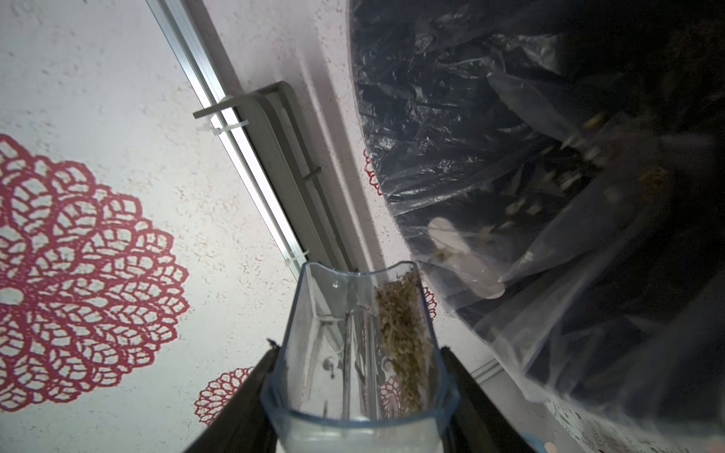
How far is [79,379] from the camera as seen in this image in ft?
1.278

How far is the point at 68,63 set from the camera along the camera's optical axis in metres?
0.259

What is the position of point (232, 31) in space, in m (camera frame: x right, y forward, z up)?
(-0.150, 0.298, 0.209)

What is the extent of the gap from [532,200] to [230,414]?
0.236 meters

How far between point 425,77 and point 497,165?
0.093 metres

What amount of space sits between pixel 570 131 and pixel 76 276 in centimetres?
55.3

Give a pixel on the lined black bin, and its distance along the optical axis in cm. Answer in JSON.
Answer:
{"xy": [548, 157], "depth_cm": 21.2}

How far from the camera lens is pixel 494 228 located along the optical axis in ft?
0.644

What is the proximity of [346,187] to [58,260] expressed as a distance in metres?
0.389

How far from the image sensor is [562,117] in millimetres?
165

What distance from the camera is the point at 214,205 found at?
36.2 cm

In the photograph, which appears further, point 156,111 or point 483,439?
point 156,111

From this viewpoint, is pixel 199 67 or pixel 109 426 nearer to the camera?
pixel 199 67

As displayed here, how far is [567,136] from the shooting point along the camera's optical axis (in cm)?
16.5

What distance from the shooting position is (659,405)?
0.077 m

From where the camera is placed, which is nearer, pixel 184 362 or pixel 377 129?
pixel 377 129

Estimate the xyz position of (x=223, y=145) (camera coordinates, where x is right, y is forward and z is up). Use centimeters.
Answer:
(-18.1, 33.7, 9.6)

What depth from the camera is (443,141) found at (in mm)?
230

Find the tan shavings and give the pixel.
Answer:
[400,329]

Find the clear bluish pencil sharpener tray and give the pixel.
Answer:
(333,353)
